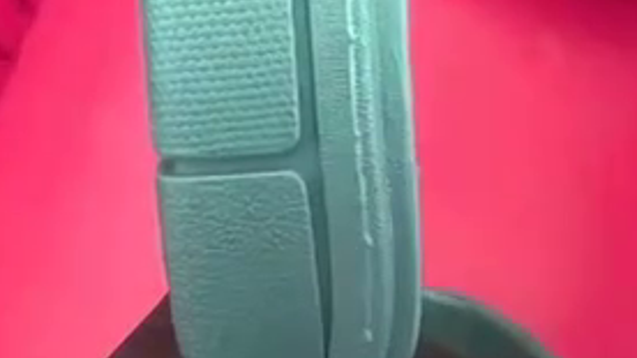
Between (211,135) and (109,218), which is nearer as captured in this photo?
(211,135)

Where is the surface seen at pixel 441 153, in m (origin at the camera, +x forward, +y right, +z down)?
(0.421, 0.065, -0.014)

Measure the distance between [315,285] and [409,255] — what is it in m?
0.011

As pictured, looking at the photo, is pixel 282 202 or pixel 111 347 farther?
pixel 111 347

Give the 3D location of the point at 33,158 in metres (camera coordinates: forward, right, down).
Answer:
(0.400, -0.160, -0.012)

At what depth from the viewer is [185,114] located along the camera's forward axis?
0.251ft

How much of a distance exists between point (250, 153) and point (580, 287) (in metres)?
0.371

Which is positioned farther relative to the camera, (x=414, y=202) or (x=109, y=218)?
(x=109, y=218)

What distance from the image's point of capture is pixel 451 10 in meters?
0.431

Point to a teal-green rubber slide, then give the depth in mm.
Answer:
(266, 116), 77 mm

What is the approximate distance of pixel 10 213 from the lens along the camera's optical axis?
39.5 centimetres

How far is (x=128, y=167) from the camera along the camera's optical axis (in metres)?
0.405

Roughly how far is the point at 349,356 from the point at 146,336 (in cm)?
2.4

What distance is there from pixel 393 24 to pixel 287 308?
0.032m

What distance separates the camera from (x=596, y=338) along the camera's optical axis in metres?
0.412

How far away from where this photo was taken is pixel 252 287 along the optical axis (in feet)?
0.263

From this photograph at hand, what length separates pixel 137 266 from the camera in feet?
1.307

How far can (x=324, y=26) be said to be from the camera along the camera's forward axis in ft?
0.251
